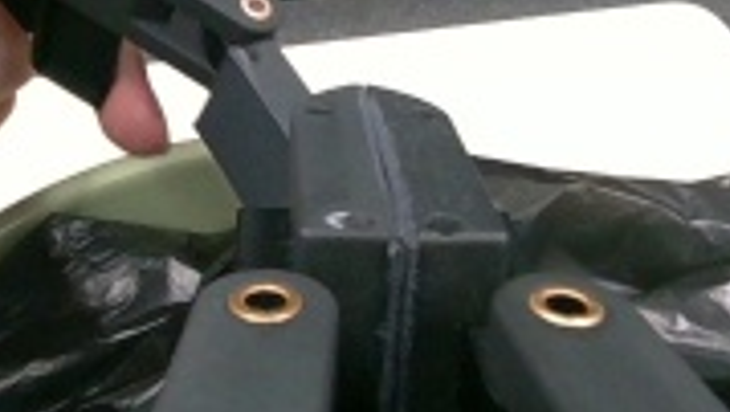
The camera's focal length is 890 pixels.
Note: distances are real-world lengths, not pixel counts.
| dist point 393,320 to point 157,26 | 0.08 m |
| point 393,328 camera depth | 0.08 m |
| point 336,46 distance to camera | 0.56 m |
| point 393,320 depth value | 0.08 m |
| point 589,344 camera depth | 0.07 m |
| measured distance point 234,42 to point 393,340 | 0.08 m |
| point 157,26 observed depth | 0.14 m |
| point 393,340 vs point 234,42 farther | point 234,42 |
